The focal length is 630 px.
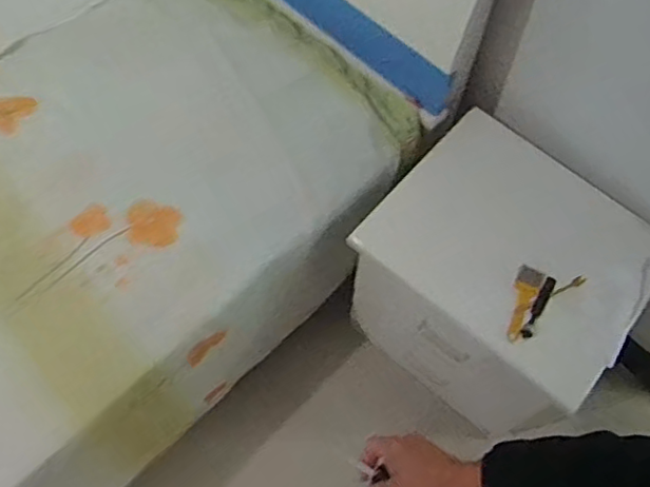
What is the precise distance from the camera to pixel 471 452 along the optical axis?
1.394 m

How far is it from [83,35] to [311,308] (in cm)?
72.6

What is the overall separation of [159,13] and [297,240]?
54.4 cm

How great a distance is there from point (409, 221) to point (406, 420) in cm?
60.8

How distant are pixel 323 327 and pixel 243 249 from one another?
1.567ft

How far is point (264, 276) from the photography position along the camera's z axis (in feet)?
3.478

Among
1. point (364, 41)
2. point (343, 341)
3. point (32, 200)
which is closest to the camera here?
point (32, 200)

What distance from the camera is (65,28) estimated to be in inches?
48.68

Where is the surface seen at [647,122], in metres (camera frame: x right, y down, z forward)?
(0.546, -0.205, 1.044)

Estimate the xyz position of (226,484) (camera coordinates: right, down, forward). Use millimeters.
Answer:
(-227, 557, 1481)

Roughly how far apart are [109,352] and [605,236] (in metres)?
0.837

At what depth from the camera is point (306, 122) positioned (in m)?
1.097

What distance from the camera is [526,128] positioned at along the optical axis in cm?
131.9

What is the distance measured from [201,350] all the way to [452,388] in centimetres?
62.9

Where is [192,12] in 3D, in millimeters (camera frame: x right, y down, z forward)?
(-253, -444, 1235)

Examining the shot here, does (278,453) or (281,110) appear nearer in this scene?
(281,110)

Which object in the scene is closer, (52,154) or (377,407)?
(52,154)

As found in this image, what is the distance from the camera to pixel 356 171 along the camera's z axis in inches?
44.18

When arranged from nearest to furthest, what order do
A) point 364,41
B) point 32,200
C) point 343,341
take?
point 32,200
point 364,41
point 343,341

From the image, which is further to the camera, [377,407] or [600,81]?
[377,407]

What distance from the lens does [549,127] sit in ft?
4.146

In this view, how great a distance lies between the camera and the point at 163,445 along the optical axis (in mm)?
1337

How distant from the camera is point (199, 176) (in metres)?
1.072
